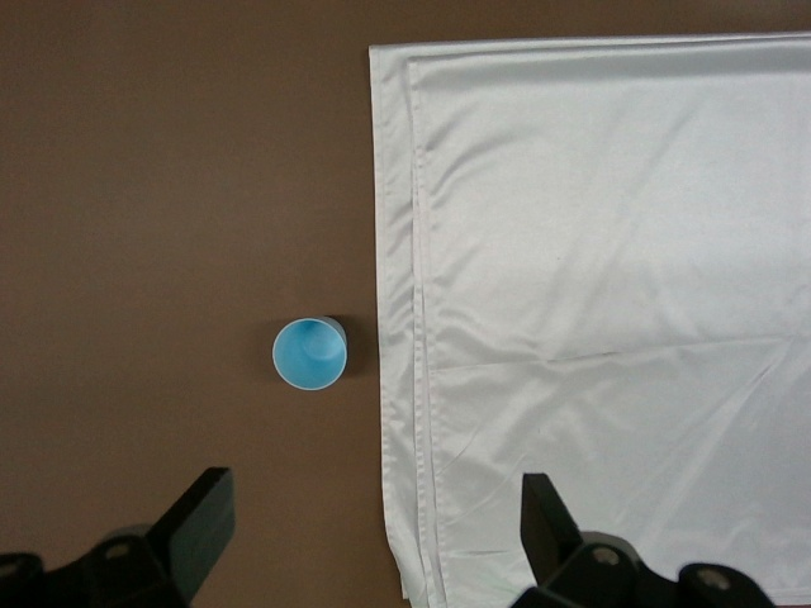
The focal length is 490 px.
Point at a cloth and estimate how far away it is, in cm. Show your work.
Position in the image: (596, 202)
Edges: (590, 39), (598, 528)
Size in pixels = sqrt((598 - 590)**2 + (528 - 39)**2) = 489 px
Physical size ~ 59.1 cm
Distance from the camera = focal length * physical size / size in pixels = 490 * 59.1 / 489 = 59.2 cm
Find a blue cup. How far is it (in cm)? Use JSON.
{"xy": [311, 345], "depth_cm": 59.1}
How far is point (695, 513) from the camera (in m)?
0.62
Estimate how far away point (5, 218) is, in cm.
56.8
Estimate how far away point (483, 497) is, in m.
0.62
